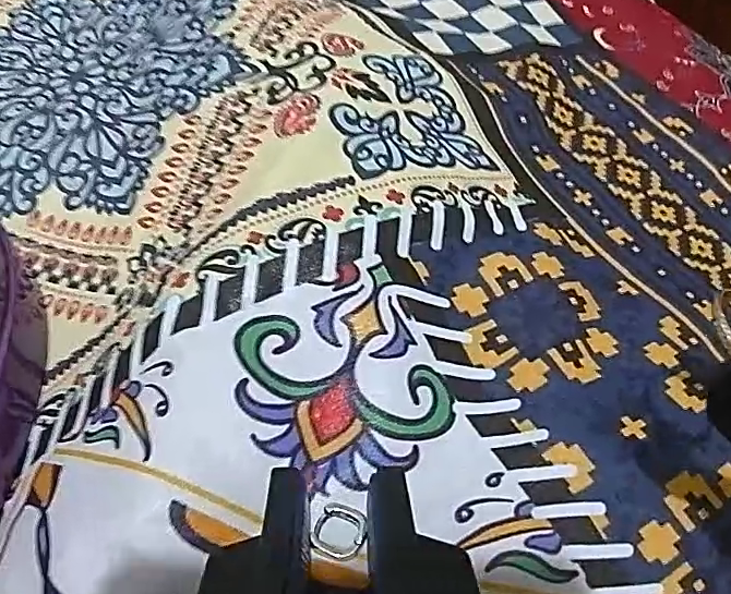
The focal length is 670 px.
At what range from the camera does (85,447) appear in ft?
0.44

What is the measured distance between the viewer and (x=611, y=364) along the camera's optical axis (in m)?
0.15

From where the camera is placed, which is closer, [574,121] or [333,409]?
[333,409]

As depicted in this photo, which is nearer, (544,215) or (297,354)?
(297,354)

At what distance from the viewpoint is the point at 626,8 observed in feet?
0.94

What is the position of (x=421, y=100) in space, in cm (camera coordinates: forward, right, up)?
(19.9, 1.7, 6.0)

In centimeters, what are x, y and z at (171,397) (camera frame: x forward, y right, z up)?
(13.1, -3.9, -2.0)

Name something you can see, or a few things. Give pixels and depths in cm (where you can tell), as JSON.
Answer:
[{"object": "small silver ring", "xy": [342, 528]}, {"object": "patchwork bedspread", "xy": [123, 100], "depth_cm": 21.0}]

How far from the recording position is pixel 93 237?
0.18 metres

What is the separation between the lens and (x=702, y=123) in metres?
0.23

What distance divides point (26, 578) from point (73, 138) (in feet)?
0.45

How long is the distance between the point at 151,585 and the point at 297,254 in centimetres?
8.0

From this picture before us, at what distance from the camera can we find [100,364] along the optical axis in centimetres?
15.2

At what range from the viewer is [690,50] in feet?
0.87

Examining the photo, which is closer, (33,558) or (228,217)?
(33,558)

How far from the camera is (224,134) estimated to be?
0.614ft

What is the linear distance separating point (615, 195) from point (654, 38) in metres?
0.12

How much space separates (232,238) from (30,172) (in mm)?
85
